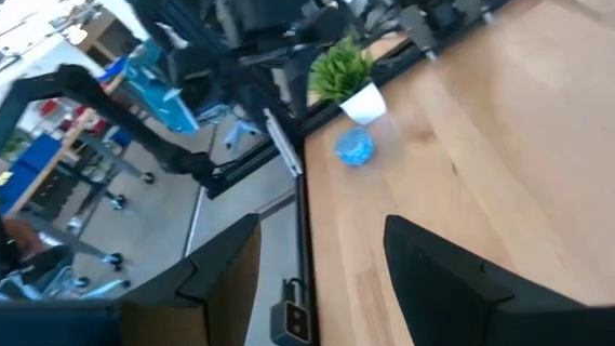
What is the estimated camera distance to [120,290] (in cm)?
288.3

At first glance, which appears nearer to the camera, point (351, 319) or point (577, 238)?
point (577, 238)

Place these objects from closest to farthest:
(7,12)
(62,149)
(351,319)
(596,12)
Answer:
(351,319) → (596,12) → (62,149) → (7,12)

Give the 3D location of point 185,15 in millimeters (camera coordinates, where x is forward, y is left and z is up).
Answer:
(596, 212, 273)

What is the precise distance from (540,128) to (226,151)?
3.00 m

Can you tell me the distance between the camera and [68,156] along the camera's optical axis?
11.944 feet

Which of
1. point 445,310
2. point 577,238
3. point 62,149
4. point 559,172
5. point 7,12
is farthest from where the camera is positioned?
point 7,12

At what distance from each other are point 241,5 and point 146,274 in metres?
2.91

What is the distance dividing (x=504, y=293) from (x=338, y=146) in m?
0.54

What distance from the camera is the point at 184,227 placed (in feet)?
9.46

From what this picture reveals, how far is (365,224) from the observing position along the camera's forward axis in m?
0.51

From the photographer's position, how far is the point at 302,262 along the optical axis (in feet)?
1.76

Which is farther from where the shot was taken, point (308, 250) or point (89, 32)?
point (89, 32)

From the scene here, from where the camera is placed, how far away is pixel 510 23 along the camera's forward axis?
571 millimetres

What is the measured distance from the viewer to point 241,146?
10.165 feet

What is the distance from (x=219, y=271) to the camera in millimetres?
67

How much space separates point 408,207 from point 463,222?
7.9cm

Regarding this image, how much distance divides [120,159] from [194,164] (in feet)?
11.65

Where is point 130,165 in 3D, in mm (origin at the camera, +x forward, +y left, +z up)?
(3937, 2034, 80)

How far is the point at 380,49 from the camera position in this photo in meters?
0.78

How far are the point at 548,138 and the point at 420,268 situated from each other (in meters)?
0.41

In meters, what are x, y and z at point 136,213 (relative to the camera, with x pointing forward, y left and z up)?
(3.832, 1.903, -0.451)
